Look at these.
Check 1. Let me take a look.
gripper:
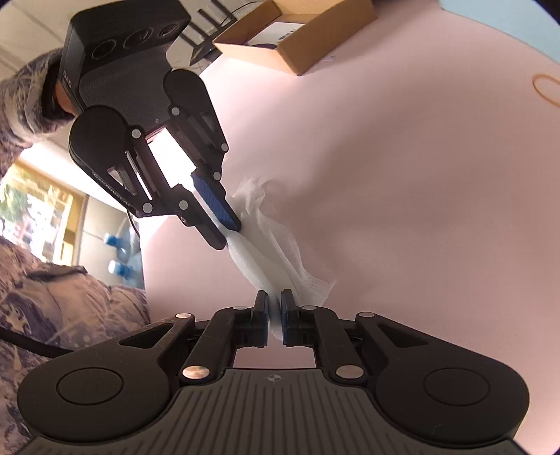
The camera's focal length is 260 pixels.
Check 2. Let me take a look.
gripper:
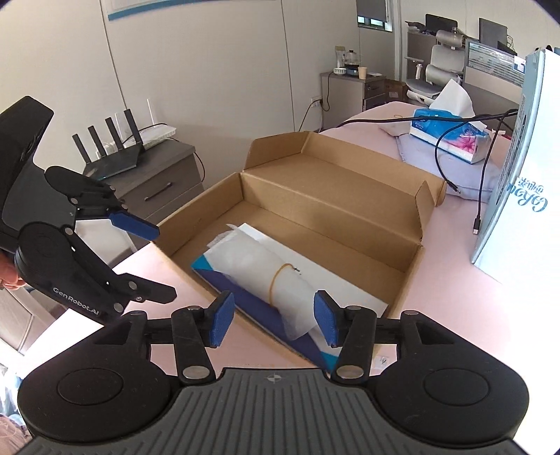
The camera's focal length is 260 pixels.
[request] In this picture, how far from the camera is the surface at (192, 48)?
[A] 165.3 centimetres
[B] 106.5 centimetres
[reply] B
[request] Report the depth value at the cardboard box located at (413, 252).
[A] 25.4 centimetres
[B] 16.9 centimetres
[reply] A
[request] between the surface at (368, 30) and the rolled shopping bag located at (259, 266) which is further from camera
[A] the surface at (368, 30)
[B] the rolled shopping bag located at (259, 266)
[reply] A
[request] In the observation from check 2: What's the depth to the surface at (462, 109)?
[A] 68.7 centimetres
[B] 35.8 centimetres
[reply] B
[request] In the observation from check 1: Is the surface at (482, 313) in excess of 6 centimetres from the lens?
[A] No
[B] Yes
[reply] B
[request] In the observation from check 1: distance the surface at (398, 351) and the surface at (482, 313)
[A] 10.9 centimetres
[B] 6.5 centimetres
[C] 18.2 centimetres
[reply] B
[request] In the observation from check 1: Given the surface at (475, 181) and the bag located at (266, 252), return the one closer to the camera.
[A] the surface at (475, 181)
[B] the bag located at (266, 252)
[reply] A
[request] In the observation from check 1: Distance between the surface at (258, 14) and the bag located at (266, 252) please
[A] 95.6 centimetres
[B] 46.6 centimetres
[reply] B
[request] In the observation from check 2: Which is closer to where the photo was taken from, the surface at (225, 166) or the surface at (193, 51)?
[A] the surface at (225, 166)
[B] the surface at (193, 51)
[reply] B
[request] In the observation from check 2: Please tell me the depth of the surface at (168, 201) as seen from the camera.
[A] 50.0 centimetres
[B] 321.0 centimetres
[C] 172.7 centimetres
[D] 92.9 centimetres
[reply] D
